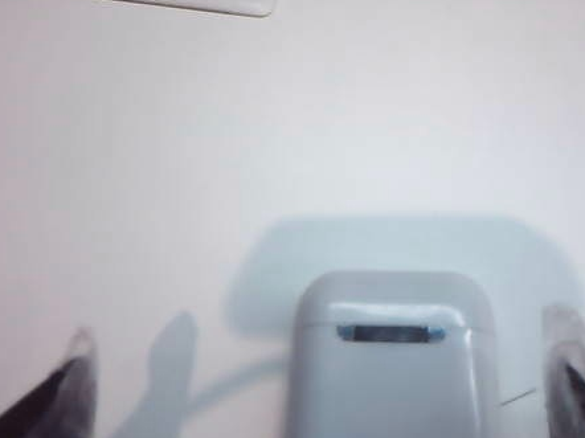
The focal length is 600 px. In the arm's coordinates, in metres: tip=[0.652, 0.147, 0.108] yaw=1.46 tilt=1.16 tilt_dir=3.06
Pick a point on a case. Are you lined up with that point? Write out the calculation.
Case: at (392, 368)
Spot straight below the gripper: (339, 402)
Gap right in the image ≈ 0.010 m
Gap up in the image ≈ 0.006 m
Image right, in the arm's axes = (cos(yaw), sin(yaw)) = (cos(1.46), sin(1.46)) = (0.111, 0.994)
Image up, in the arm's axes = (-sin(yaw), cos(yaw)) = (-0.994, 0.111)
Move = gap right × image right + gap up × image up = 0.010 × (0.111, 0.994) + 0.006 × (-0.994, 0.111) = (-0.005, 0.011) m
Goal = tip + move = (0.652, 0.147) + (-0.005, 0.011) = (0.647, 0.158) m
Distance to move = √((-0.005)² + 0.011²) = 0.012 m
Lined up (within 0.02 m)? 0.012 < 0.02, so yes
